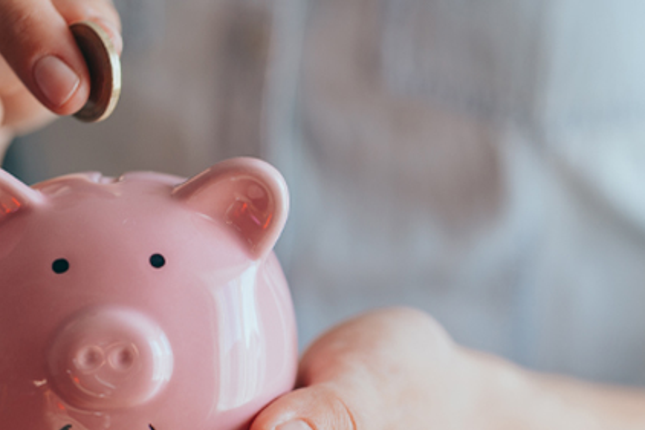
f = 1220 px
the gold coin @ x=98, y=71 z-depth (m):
0.310
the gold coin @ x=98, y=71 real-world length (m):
0.025
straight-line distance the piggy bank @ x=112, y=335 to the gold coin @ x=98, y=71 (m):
0.071
